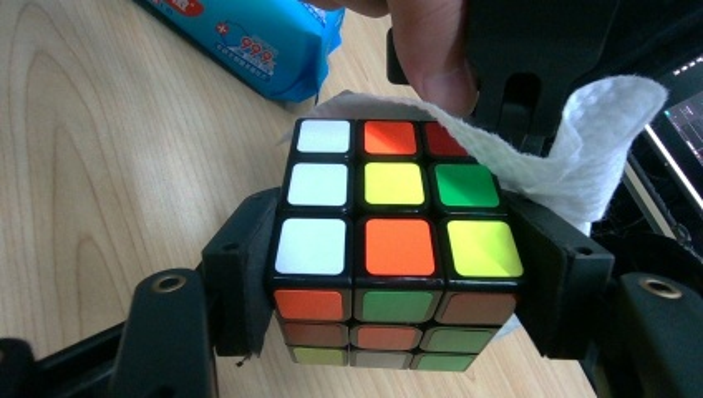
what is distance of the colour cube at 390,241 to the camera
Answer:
Depth: 8.5cm.
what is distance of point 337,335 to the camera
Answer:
Depth: 9.4cm.
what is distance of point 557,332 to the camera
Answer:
Depth: 7.1cm.
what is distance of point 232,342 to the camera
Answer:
Depth: 7.3cm.
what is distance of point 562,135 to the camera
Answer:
Depth: 9.2cm.
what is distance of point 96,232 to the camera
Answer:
Depth: 14.2cm.
